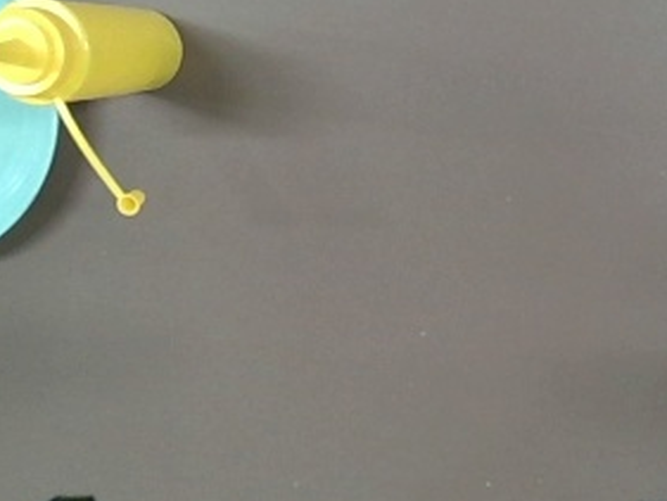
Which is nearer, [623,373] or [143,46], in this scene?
[143,46]

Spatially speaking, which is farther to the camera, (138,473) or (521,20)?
(138,473)

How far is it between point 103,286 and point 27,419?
0.104 metres

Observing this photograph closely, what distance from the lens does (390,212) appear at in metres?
0.545

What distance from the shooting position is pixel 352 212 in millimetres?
548

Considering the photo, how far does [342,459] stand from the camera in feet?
1.925

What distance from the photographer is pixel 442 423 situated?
0.571 metres

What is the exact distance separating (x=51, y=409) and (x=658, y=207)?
1.302 feet

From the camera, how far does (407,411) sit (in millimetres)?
572

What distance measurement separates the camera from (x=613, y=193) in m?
0.522

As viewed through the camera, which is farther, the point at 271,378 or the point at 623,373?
the point at 271,378

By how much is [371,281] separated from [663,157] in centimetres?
18.7

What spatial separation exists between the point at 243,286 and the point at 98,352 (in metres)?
0.103

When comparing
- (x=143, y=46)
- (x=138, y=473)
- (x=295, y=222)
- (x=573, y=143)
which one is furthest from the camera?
(x=138, y=473)

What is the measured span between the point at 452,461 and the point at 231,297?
170 mm

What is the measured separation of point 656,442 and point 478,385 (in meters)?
0.115

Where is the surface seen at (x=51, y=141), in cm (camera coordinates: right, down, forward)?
(-16.0, -6.3, 54.4)

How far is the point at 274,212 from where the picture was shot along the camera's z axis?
55.6cm

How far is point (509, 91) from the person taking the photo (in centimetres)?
51.8

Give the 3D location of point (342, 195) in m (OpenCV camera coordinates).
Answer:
(0.007, -0.033, 0.547)

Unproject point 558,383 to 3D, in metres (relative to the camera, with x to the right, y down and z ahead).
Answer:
(0.138, 0.081, 0.553)

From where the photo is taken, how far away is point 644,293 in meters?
0.533

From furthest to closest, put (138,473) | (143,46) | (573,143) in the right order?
(138,473), (573,143), (143,46)
